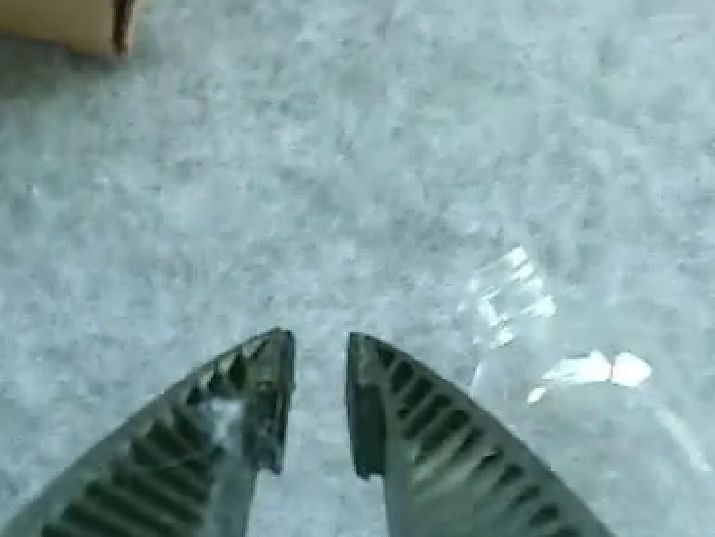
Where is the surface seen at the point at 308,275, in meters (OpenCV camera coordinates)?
(-0.010, 0.001, 0.184)

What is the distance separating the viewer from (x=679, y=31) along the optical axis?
225mm

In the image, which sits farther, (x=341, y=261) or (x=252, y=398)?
(x=341, y=261)

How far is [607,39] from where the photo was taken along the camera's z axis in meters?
0.22

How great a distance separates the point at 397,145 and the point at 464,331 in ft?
0.14

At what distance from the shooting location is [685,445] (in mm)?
200

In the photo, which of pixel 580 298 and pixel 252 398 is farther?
pixel 580 298

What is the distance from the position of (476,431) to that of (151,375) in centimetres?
8.5

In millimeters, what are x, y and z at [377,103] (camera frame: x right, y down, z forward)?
(5, -38, 197)

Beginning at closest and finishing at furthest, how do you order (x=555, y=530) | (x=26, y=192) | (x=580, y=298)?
1. (x=555, y=530)
2. (x=26, y=192)
3. (x=580, y=298)

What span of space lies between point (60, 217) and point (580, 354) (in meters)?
0.12

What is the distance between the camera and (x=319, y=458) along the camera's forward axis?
178 mm

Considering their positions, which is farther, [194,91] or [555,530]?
[194,91]

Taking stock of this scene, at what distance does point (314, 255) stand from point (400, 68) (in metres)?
0.05

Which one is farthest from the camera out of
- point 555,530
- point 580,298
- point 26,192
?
point 580,298

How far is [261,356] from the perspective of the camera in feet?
0.38

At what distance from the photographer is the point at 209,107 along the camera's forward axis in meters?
0.19

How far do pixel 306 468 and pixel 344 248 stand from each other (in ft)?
0.15

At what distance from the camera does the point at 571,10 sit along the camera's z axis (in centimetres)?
21.7

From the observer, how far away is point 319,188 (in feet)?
0.62

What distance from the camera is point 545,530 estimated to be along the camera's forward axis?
0.299 ft

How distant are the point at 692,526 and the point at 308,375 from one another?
92 mm

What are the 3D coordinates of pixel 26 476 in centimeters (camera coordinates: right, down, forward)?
(-6.0, 3.7, 16.3)
